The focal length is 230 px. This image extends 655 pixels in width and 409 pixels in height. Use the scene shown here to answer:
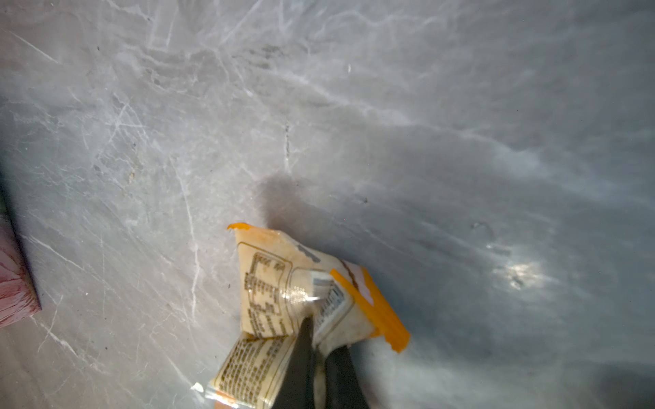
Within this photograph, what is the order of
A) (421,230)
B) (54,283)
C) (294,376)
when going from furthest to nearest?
(54,283) > (421,230) > (294,376)

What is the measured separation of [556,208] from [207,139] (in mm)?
140

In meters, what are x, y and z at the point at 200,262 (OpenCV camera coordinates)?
(-0.070, 0.035, 0.135)

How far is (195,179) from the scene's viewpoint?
0.409 ft

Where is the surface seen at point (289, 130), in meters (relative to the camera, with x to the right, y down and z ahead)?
(-0.013, -0.027, 0.099)

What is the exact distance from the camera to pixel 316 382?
0.238 ft

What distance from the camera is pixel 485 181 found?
0.249ft

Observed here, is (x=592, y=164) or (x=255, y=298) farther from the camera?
(x=255, y=298)

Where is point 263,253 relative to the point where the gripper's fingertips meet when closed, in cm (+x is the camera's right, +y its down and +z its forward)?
(-2.4, -2.8, 0.7)

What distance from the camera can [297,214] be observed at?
4.12 inches

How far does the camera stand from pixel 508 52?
68 millimetres

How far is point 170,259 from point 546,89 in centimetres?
18.9

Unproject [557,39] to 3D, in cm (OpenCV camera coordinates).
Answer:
(6.6, -4.1, 6.4)

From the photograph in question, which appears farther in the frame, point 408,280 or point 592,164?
point 408,280

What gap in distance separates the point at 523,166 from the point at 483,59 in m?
0.03

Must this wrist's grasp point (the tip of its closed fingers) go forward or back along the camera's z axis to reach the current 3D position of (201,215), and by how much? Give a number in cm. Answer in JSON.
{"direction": "forward", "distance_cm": 3.3}

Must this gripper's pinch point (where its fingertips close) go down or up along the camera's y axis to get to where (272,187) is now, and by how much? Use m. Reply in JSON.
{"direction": "up", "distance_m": 0.055}

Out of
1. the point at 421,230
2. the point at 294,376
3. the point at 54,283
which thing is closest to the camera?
the point at 294,376

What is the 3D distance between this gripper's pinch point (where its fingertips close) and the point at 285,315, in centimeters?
1.4

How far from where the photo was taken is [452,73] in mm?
74

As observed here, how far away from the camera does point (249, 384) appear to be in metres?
0.10

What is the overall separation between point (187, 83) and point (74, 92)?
0.337 feet

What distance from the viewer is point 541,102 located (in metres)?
0.07

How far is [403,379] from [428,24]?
0.13m

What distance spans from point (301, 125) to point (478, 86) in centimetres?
6.3

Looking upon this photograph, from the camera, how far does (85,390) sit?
236 mm

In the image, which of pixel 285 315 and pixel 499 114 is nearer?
pixel 499 114
